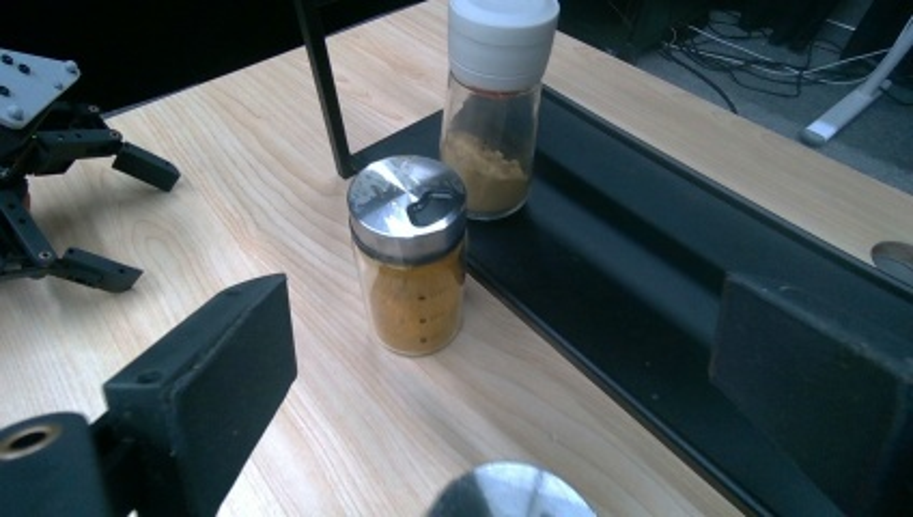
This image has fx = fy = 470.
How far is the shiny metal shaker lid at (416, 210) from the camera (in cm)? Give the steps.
Real span ≈ 5.0 cm
Edge pixels: (349, 210), (464, 210)
Apparent span = 464 − 349 = 115 px
Depth = focal length × real span / apparent span = 470 × 5.0 / 115 = 20.4 cm
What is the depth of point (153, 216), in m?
0.340
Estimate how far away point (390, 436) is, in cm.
24.2
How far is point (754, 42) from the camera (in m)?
1.962
